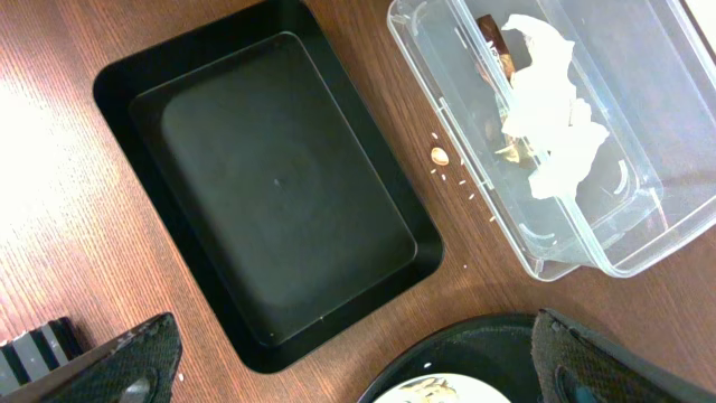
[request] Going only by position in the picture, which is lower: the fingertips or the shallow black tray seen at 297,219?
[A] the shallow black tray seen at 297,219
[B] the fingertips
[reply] B
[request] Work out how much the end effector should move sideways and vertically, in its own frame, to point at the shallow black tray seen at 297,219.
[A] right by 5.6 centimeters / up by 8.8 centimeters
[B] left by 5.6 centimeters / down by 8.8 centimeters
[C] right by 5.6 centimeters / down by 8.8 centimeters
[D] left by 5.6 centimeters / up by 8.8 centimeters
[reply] B
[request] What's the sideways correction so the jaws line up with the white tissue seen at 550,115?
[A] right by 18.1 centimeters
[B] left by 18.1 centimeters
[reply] A
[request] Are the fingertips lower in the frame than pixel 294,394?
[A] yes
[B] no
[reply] B
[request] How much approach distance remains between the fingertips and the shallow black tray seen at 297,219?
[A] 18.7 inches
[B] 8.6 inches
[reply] B
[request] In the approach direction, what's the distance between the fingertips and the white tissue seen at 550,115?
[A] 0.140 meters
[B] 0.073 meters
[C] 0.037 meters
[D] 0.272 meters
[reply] D
